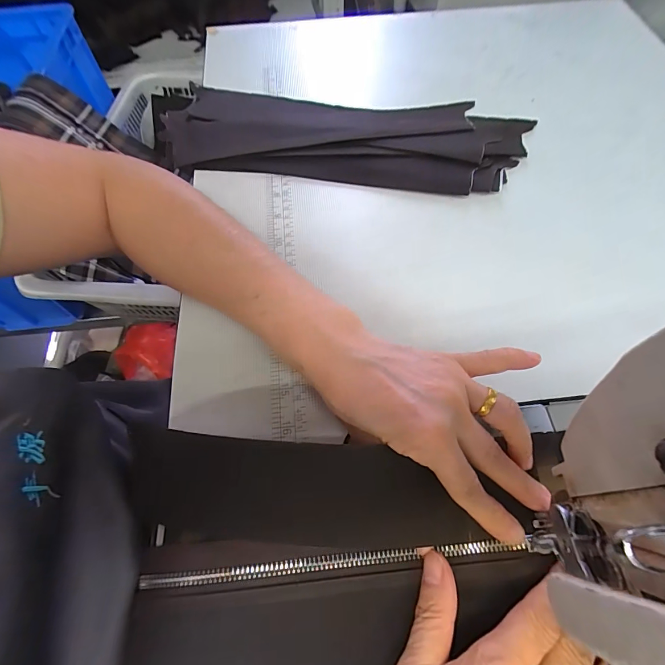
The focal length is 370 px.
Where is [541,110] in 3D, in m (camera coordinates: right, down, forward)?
(0.220, -0.233, 0.385)

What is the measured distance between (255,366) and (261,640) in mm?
147

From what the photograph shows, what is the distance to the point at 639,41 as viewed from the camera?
0.407m

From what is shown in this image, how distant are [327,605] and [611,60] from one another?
0.588 metres

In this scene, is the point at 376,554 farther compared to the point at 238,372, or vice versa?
the point at 238,372

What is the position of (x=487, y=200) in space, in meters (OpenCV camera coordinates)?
(0.137, -0.116, 0.322)

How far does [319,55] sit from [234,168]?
14.53 inches

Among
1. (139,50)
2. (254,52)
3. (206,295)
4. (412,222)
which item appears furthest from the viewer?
(139,50)

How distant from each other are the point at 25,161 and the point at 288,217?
0.566ft

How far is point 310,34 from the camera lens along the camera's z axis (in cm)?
49.8

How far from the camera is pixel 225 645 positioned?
175 mm

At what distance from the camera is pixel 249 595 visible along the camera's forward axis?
0.604ft

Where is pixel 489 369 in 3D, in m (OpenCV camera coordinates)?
(0.089, 0.021, 0.208)

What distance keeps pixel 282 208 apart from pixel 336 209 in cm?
4.7

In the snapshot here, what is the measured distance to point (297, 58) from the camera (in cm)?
57.4

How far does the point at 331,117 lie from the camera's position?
359 millimetres

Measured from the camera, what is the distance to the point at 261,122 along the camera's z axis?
1.150 feet

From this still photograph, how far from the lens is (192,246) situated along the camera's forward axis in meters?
0.235

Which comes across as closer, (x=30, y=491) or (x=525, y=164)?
(x=30, y=491)

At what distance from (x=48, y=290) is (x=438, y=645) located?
1.573 feet

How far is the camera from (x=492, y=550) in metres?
0.197

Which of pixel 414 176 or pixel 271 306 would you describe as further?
pixel 414 176

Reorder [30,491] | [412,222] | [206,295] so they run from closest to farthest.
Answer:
[30,491] < [206,295] < [412,222]
